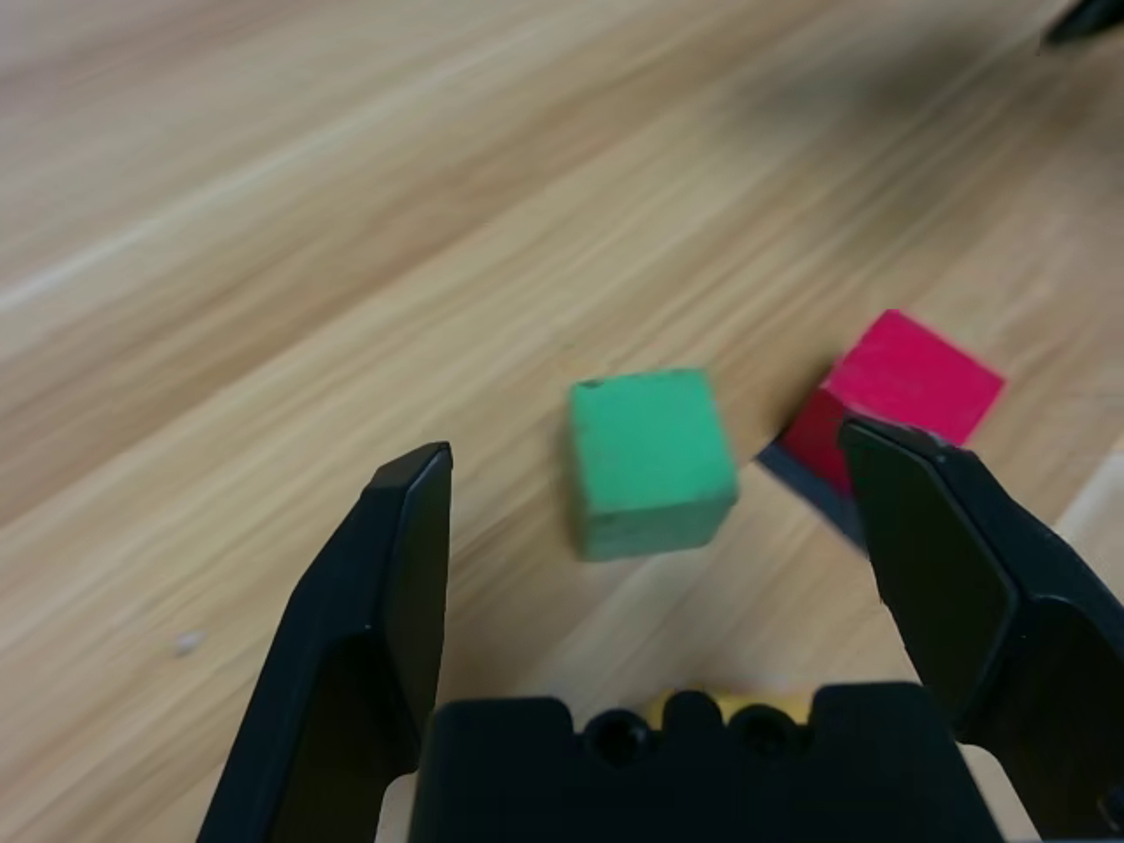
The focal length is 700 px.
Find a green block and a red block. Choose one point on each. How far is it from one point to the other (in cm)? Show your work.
Green block: at (657, 469), depth ~ 18.3 cm
Red block: at (903, 376), depth ~ 19.9 cm
Gap across the image ~ 7.8 cm
Depth gap = 19.9 - 18.3 = 1.6 cm
Straight-line distance = sqrt(gap across the image**2 + depth gap**2) = sqrt(7.8**2 + 1.6**2) = 8.0 cm
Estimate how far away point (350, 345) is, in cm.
24.6
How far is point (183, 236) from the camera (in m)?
0.267
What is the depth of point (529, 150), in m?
0.297
